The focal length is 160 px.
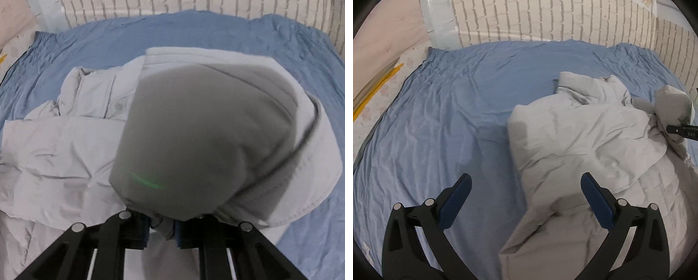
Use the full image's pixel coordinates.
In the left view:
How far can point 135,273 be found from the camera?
0.098 m

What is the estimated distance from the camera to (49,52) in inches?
22.13

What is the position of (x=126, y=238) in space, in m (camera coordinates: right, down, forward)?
(-0.021, 0.048, 0.062)

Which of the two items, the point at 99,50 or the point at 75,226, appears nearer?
the point at 75,226

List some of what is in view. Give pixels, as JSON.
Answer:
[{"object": "jacket", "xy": [210, 135]}]

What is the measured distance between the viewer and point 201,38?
0.430 metres

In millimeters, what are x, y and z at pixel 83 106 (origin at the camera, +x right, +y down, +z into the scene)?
(-128, -49, 194)

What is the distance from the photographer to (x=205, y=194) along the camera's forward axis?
2.78 inches

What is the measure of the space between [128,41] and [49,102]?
0.380 meters

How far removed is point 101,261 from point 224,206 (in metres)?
0.077

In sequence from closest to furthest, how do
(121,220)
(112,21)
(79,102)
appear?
1. (121,220)
2. (79,102)
3. (112,21)

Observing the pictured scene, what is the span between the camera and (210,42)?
1.356 feet

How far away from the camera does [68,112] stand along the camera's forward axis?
0.196 m

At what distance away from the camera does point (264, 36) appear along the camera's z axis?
18.72 inches

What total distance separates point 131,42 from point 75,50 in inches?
10.82

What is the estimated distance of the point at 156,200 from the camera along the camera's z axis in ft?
0.232

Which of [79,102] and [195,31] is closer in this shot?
[79,102]

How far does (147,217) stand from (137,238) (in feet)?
0.055
